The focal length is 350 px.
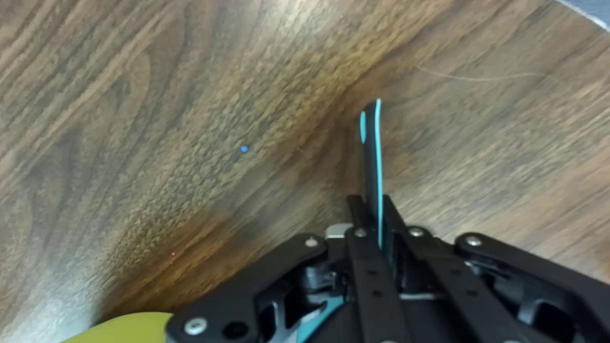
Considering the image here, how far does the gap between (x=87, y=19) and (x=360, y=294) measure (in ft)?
0.574

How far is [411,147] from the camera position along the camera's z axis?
0.594 ft

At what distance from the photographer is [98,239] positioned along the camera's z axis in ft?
0.676

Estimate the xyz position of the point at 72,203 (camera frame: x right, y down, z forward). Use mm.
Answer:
(-133, 17, 199)

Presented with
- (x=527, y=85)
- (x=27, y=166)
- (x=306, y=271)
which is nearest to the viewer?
(x=306, y=271)

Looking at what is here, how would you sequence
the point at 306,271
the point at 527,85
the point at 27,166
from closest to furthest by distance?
the point at 306,271 < the point at 527,85 < the point at 27,166

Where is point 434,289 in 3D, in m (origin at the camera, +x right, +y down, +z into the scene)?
(0.036, 0.033, 0.098)

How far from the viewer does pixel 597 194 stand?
0.186 metres

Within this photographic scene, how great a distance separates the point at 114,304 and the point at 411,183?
7.76 inches

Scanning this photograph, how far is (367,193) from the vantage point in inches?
6.77

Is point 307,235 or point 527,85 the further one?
point 527,85

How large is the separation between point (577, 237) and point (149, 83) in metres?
0.245

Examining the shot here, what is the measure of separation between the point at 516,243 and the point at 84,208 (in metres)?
0.246

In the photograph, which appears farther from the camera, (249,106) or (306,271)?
(249,106)

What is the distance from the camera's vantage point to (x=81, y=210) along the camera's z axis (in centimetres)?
20.0

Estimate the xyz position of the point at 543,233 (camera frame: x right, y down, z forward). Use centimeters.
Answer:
(13.2, 3.4, 19.6)

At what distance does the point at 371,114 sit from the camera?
168 millimetres

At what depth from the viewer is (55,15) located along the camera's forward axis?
0.543 feet

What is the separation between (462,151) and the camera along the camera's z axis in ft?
0.594

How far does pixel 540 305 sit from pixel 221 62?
0.159 m

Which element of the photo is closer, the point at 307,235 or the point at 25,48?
the point at 307,235

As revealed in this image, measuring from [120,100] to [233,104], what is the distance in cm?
5.8

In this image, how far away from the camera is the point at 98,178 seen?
0.193 m
